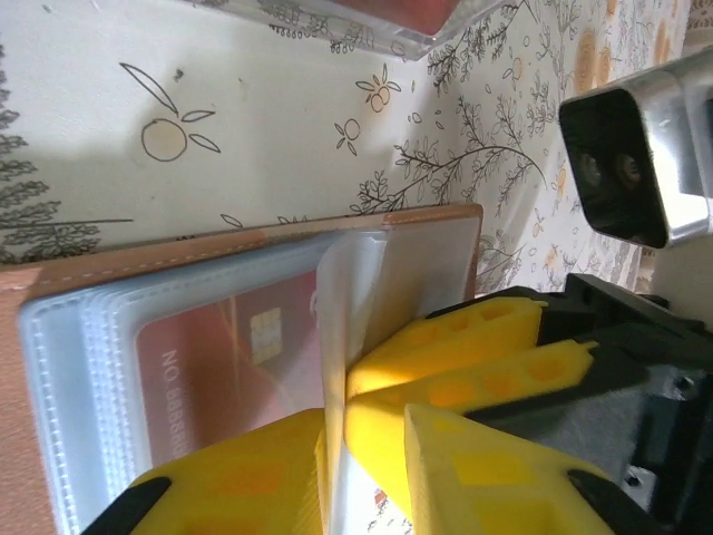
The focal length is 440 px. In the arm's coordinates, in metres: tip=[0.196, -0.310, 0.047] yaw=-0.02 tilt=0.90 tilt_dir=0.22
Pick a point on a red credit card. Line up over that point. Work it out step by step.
Red credit card: pixel (223, 368)
Spot straight below the gripper: (294, 391)
Offset right in the image ≈ -0.019 m
Offset up in the image ≈ 0.016 m
Image right, in the arm's axes = (cos(yaw), sin(yaw)) = (cos(-0.02), sin(-0.02)) = (1.000, -0.020)
Image up, in the arm's axes = (-sin(yaw), cos(yaw)) = (0.020, 1.000)
Move = offset right · image right + offset up · image up = -0.019 · (1.000, -0.020) + 0.016 · (0.020, 1.000) = (-0.019, 0.016) m
Target = tip + move = (0.196, -0.310) + (-0.019, 0.016) = (0.177, -0.294) m
Distance to move = √((-0.019)² + 0.016²) = 0.025 m
Lined up before moving (within 0.02 m)? 0.025 ≥ 0.02, so no
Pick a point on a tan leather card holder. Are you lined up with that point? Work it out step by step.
Tan leather card holder: pixel (223, 243)
Spot straight below the gripper: (294, 391)
Offset right in the image ≈ -0.013 m
Offset up in the image ≈ 0.040 m
Image right, in the arm's axes = (cos(yaw), sin(yaw)) = (cos(-0.02), sin(-0.02)) = (1.000, -0.020)
Image up, in the arm's axes = (-sin(yaw), cos(yaw)) = (0.020, 1.000)
Move = offset right · image right + offset up · image up = -0.013 · (1.000, -0.020) + 0.040 · (0.020, 1.000) = (-0.012, 0.040) m
Target = tip + move = (0.196, -0.310) + (-0.012, 0.040) = (0.184, -0.270) m
Distance to move = √((-0.012)² + 0.040²) = 0.042 m
Lined up (within 0.02 m)? 0.042 ≥ 0.02, so no
